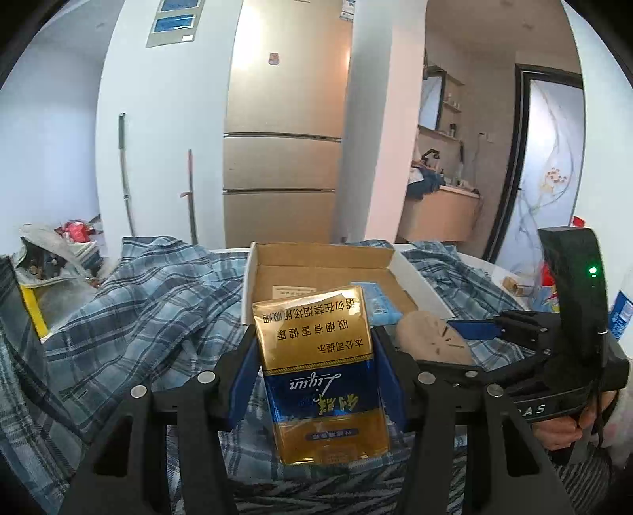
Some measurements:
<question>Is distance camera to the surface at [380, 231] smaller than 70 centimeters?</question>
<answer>No</answer>
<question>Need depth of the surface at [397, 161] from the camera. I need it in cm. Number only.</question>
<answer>121.3</answer>
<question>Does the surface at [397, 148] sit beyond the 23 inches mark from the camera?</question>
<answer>Yes</answer>
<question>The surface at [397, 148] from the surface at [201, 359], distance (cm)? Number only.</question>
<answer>133.6</answer>
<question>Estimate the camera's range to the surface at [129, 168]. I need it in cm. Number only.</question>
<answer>109.0</answer>
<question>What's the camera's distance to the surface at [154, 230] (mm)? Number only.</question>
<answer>1348</answer>
